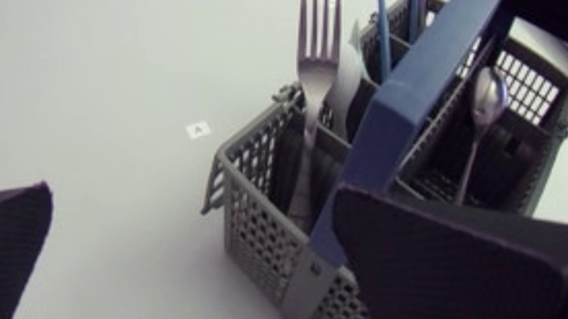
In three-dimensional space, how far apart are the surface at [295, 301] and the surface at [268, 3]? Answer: I get 34.4 cm.
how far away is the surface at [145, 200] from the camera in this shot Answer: That's 34.2 cm.
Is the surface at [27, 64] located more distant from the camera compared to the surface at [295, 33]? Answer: no
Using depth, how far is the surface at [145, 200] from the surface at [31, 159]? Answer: My estimate is 10.8 cm.
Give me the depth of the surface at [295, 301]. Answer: Looks like 27.2 cm.
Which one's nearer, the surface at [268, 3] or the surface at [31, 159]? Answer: Pretty sure it's the surface at [31, 159].
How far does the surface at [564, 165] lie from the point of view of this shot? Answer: Maybe 39.9 cm.
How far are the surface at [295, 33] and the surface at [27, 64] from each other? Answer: I'd say 28.0 cm.
